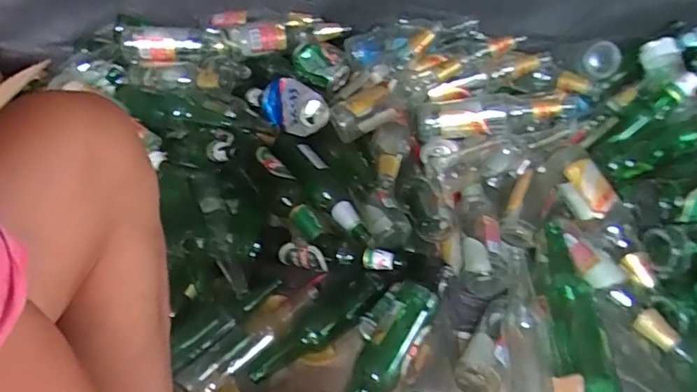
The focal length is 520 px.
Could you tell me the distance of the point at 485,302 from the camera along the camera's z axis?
0.877 meters

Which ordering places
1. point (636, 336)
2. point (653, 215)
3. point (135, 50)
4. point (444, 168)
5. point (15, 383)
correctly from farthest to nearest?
point (135, 50)
point (444, 168)
point (653, 215)
point (636, 336)
point (15, 383)

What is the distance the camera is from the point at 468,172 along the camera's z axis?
0.908 meters

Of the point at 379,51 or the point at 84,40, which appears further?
the point at 84,40

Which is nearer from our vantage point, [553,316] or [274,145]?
[553,316]

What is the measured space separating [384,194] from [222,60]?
17.23 inches

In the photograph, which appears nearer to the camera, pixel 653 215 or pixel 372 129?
pixel 653 215

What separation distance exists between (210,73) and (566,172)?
650 mm

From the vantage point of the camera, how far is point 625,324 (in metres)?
0.739

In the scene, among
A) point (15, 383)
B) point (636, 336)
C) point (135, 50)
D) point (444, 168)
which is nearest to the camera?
point (15, 383)

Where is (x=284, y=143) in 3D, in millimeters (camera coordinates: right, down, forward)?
(-121, -99, 983)

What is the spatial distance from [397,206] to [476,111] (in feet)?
0.743

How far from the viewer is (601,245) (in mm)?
800

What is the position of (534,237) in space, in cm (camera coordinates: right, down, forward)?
(30.0, 6.7, 83.6)

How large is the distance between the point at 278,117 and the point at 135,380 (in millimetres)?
628

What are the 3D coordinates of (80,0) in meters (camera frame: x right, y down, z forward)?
(-0.589, -0.429, 1.139)

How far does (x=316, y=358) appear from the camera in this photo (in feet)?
2.660

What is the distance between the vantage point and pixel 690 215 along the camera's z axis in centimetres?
75.7

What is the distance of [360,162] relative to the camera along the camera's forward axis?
951mm

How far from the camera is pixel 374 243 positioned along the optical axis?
93.8 centimetres

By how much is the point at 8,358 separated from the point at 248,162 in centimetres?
69.3

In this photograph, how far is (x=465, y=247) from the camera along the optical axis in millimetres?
872

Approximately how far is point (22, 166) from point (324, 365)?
54.9 cm
